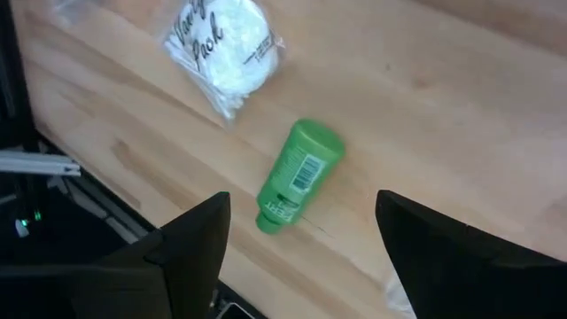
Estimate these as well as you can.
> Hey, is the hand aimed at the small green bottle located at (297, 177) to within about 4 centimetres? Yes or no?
Yes.
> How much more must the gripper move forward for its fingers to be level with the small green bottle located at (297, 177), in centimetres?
I'd say 7.9 centimetres.
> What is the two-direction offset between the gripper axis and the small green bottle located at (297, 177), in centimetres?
Go 0.1 centimetres to the left and 2.3 centimetres down.
